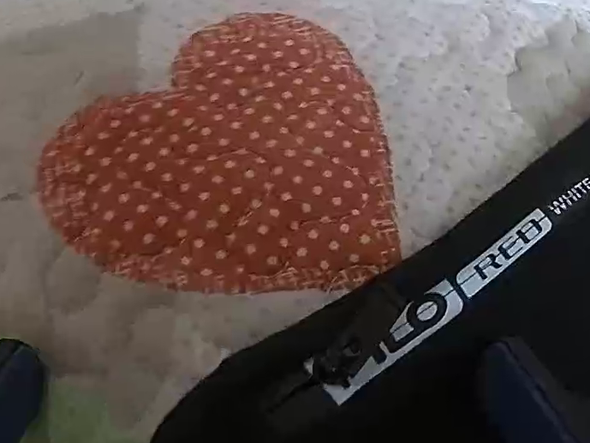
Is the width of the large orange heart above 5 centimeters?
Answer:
yes
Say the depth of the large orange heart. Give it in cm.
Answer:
about 13.0 centimeters
